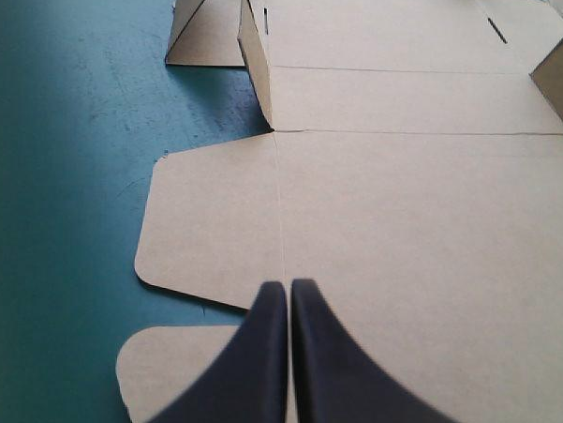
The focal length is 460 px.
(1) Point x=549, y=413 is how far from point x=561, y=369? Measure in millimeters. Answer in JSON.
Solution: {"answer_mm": 31}
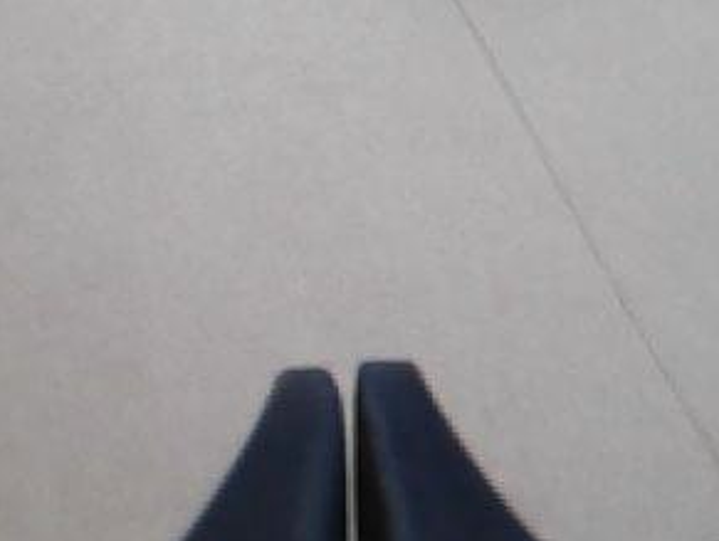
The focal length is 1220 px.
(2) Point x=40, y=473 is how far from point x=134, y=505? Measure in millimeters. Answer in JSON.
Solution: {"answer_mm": 24}
